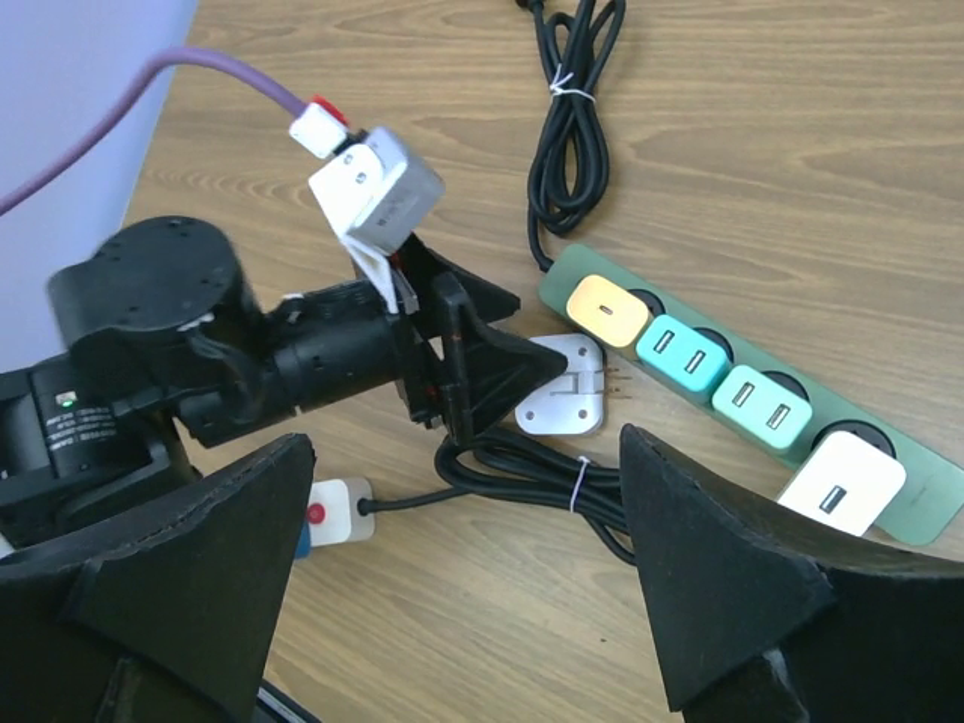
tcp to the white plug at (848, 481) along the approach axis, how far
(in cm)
I'd say 3.7 cm.

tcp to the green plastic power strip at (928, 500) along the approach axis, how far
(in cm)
I'd say 4.8 cm.

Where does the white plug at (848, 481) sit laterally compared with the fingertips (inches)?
6.1 in right, approximately.

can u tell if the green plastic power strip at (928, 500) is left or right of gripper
Pretty sure it's right.

